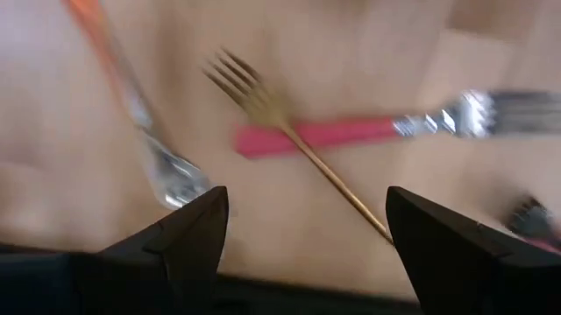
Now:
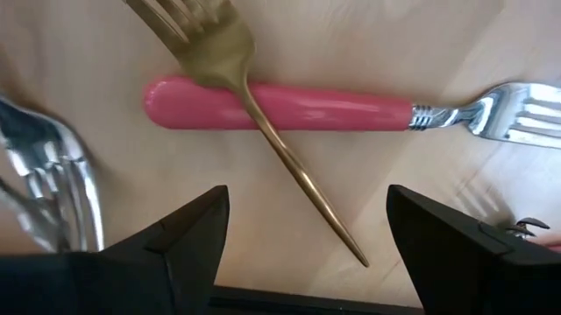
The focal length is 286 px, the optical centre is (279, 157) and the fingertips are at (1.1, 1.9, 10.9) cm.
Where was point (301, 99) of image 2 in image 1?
[323, 127]
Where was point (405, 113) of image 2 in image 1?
[392, 125]
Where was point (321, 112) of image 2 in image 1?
[338, 133]
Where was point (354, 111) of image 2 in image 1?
[359, 130]
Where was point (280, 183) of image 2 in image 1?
[323, 188]
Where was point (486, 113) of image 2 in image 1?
[455, 117]
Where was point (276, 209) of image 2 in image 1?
[322, 208]
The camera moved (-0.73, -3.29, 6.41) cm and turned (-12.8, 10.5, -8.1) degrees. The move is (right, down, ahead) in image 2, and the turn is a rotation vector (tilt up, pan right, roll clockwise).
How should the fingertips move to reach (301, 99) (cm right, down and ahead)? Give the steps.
Match in image 1: (323, 127)
Lens distortion: small
With the camera's turn undone = (323, 127) rotated by (12.8, -10.5, 8.1) degrees = (280, 64)
Parallax in y = 64 - 99 = -35 px
Pixels from centre = 64 - 157 = -93 px
Depth = (focal length · move down - pixels from centre · move ahead) / parallax = (286 · (-3.29) - (-93) · 6.41) / (-35) = (-940.94 - (-596.13)) / (-35) = -344.81 / (-35) = 9.9 cm
Right of the camera = (x - centre x) · depth / focal length = (301 - 279) · 9.9 / 286 = 0.8 cm
Down from the camera = (y - centre y) · depth / focal length = (99 - 157) · 9.9 / 286 = -2.0 cm
From the fingertips = (right, down, depth) - fingertips = (0.8, -2.0, 9.9) - (1.1, 1.9, 10.9) = (-0.3, -3.9, -1.0) cm
If I closed now, would that point be between the fingertips? no
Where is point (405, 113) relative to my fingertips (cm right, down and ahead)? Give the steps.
Match in image 1: (392, 125)
Lens distortion: small
With the camera's turn undone = (392, 125) rotated by (12.8, -10.5, 8.1) degrees = (346, 74)
Parallax in x = 346 - 405 = -59 px
Pixels from centre = 346 - 279 = 67 px
Depth = (focal length · move right - pixels from centre · move ahead) / parallax = (286 · (-0.73) - 67 · 6.41) / (-59) = (-208.78 - 429.47) / (-59) = -638.25 / (-59) = 10.8 cm
Right of the camera = (x - centre x) · depth / focal length = (405 - 279) · 10.8 / 286 = 4.8 cm
Down from the camera = (y - centre y) · depth / focal length = (113 - 157) · 10.8 / 286 = -1.7 cm
From the fingertips = (right, down, depth) - fingertips = (4.8, -1.7, 10.8) - (1.1, 1.9, 10.9) = (3.7, -3.6, -0.1) cm
If I closed now, would that point be between the fingertips? no
